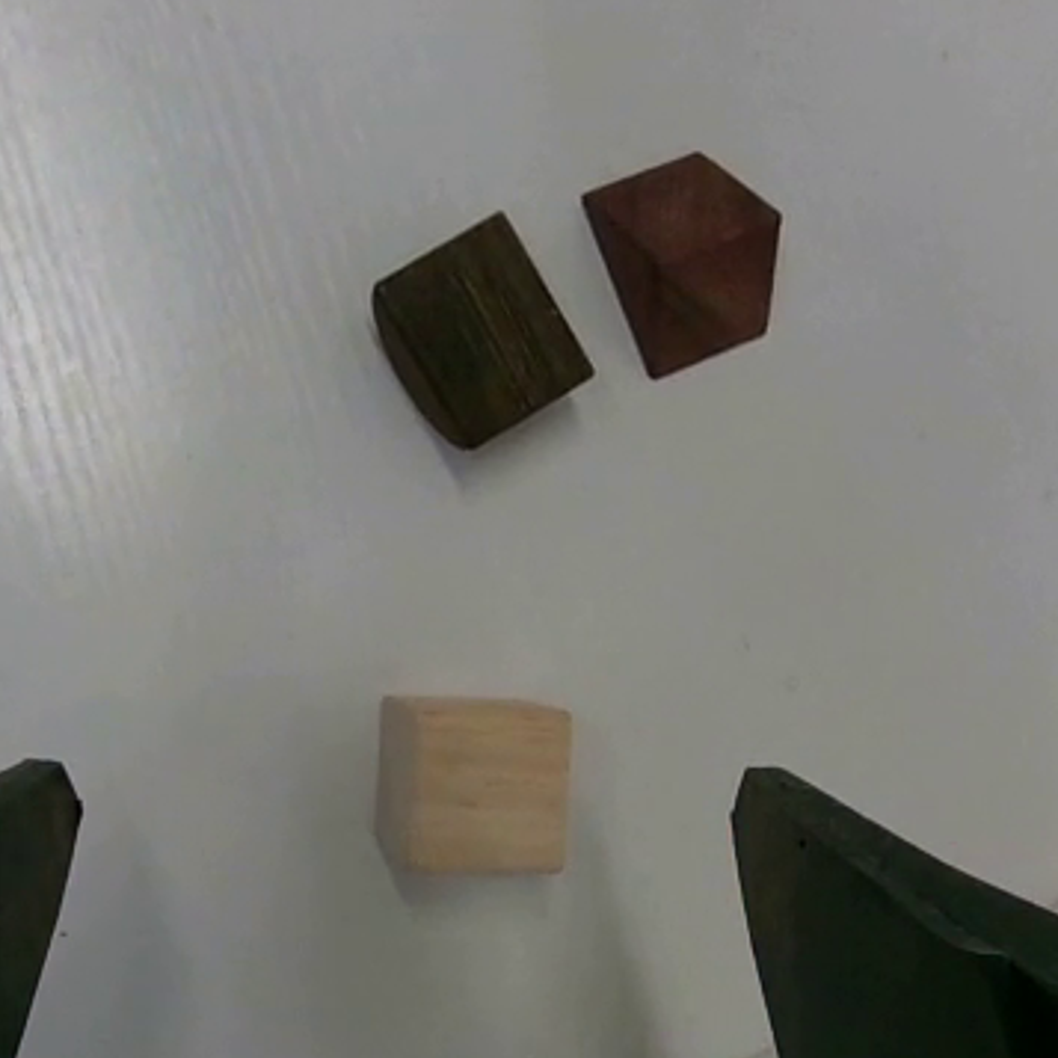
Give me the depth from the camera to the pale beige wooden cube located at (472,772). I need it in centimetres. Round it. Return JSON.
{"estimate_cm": 21}
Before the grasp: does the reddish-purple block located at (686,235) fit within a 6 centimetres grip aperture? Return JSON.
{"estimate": true}
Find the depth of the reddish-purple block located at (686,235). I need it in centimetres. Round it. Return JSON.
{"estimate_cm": 23}
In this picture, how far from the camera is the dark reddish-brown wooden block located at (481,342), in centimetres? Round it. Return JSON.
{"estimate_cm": 22}
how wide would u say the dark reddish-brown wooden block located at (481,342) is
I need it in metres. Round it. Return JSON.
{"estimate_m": 0.03}
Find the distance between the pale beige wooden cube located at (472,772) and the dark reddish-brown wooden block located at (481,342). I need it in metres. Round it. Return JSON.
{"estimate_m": 0.08}
